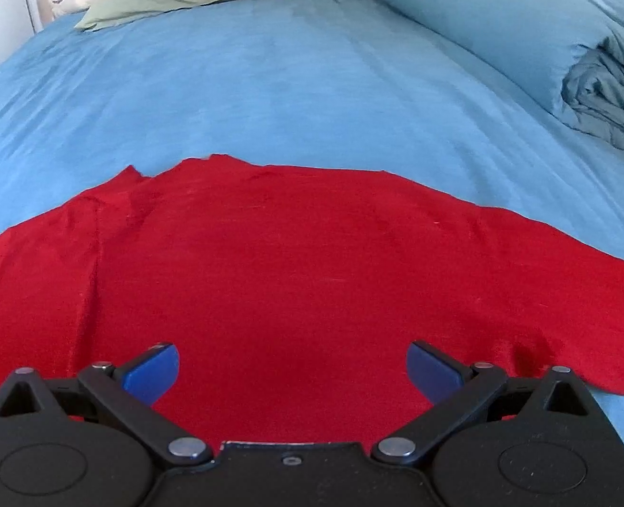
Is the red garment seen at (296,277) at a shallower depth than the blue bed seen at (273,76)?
yes

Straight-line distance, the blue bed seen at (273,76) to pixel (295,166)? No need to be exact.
8in

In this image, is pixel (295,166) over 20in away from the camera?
no

